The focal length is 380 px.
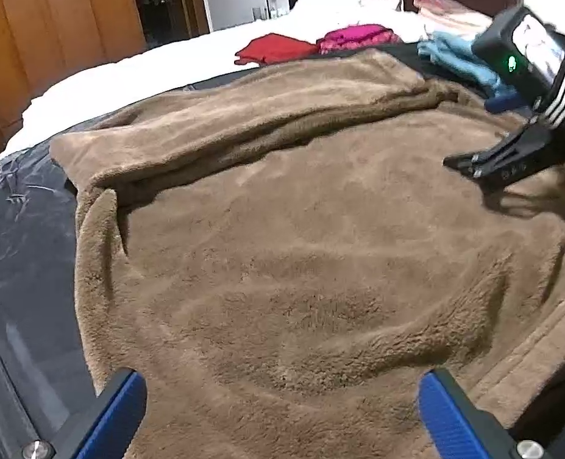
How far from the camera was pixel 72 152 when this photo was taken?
37.1 centimetres

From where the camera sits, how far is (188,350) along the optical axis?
19.2 cm

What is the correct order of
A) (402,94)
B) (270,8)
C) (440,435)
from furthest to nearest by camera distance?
(270,8), (402,94), (440,435)

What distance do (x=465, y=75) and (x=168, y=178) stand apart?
1.661ft

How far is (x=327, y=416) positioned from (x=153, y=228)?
8.37 inches

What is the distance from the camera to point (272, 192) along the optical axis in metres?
0.315

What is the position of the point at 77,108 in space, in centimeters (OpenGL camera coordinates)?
(-79.3, 49.1, -125.4)

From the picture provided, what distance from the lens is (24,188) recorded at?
45.6cm

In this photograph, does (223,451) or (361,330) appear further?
(361,330)

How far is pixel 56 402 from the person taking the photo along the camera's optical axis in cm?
19.2

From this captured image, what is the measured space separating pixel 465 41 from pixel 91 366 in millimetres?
697

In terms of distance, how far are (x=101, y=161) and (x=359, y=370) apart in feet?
1.004

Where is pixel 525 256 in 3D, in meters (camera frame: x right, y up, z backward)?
(0.142, -0.012, -0.187)

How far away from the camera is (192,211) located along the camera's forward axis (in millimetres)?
309

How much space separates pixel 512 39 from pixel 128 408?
293 millimetres

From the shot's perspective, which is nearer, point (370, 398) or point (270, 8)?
point (370, 398)

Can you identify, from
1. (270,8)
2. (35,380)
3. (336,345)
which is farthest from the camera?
(270,8)

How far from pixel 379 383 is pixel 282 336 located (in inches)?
2.24

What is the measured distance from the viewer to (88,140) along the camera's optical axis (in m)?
0.381

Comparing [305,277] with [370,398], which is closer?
[370,398]

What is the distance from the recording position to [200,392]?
0.560ft

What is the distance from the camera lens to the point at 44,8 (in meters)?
2.325

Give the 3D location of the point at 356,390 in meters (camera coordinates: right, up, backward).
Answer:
(0.035, -0.074, -0.160)
